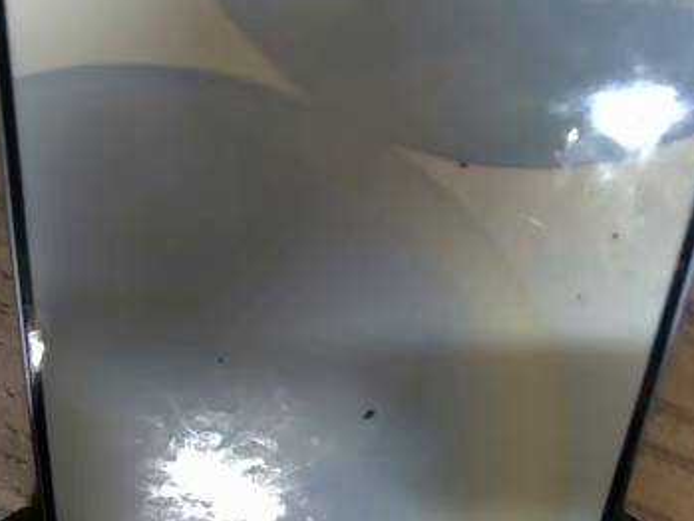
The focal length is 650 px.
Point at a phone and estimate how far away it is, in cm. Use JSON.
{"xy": [368, 154], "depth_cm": 6.7}
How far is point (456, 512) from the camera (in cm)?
8.2
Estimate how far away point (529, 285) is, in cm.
7.1
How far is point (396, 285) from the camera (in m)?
0.07
